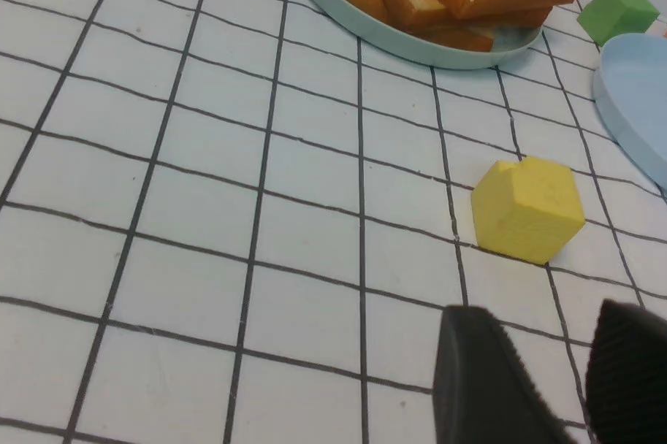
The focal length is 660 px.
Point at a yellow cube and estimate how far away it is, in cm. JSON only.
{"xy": [526, 210], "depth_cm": 28.8}
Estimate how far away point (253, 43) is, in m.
0.360
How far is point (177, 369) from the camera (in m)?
0.219
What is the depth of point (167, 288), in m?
0.239
